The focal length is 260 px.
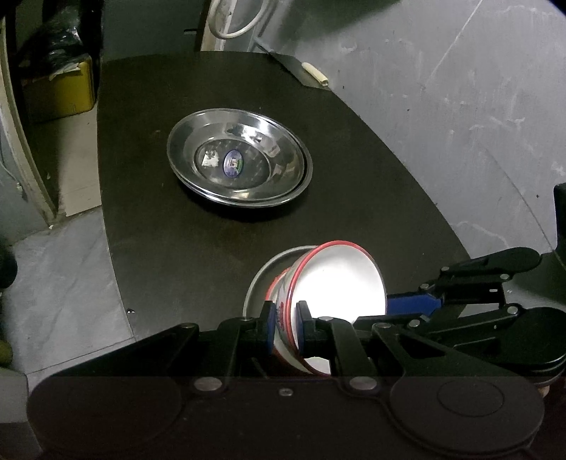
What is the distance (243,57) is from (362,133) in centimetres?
33.6

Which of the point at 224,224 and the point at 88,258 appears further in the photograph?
the point at 88,258

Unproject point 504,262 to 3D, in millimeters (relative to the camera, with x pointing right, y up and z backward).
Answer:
(166, -14, -146)

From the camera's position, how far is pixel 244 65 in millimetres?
477

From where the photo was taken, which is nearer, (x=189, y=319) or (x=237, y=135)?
(x=189, y=319)

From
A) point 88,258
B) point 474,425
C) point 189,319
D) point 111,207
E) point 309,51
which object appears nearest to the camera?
point 474,425

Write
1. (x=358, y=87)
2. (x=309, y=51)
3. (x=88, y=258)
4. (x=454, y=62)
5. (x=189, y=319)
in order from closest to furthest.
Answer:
(x=189, y=319)
(x=454, y=62)
(x=358, y=87)
(x=309, y=51)
(x=88, y=258)

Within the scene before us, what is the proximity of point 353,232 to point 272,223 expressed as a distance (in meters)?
0.10

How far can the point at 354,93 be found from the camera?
0.49m

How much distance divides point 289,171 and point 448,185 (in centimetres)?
29.8

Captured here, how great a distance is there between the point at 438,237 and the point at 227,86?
445 millimetres

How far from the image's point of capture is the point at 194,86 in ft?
1.23

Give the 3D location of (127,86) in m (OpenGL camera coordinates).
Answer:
(-0.268, 0.269, -0.332)

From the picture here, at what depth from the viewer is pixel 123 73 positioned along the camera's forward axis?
0.35m

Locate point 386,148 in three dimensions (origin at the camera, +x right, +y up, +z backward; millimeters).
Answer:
(197, 183, -460)

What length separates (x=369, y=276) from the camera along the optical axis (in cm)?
18.2

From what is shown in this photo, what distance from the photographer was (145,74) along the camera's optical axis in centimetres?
36.3

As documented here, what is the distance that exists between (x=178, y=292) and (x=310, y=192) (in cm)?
19.6

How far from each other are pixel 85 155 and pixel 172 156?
4.361ft

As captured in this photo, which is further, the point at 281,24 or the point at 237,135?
the point at 281,24

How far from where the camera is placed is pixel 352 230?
0.31 meters

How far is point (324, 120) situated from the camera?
43.7 cm

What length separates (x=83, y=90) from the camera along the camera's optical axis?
3.473 ft
